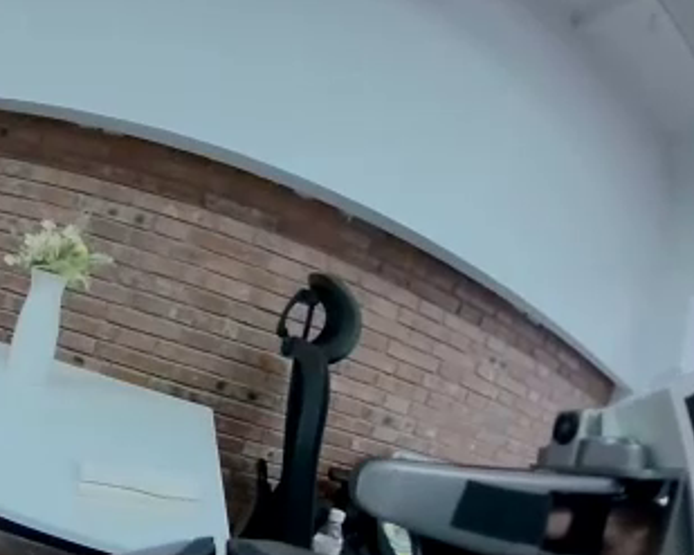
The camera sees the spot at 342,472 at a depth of 103 centimetres.
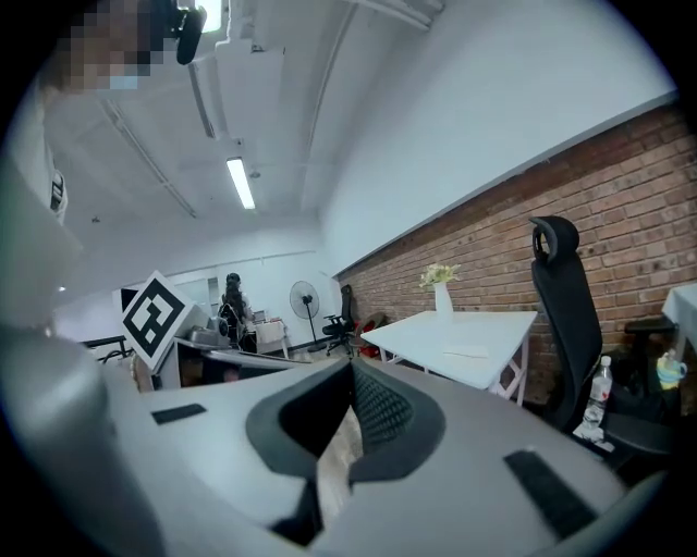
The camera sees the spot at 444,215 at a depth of 108 centimetres.
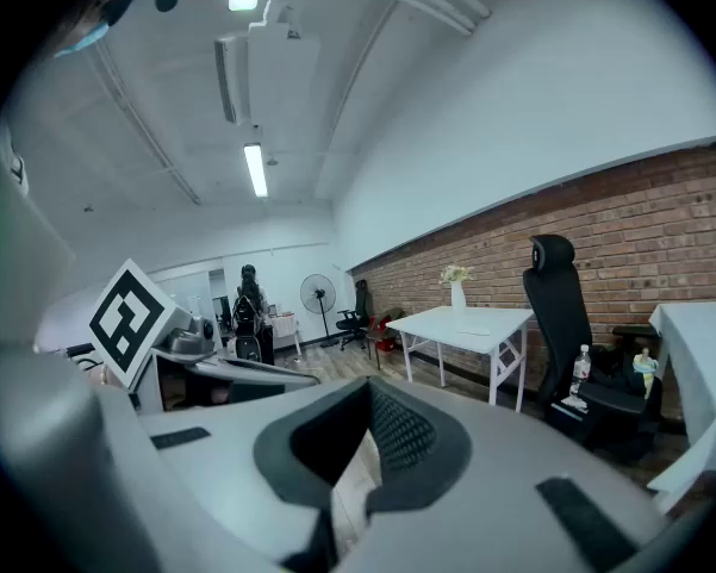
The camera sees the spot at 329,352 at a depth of 309 centimetres.
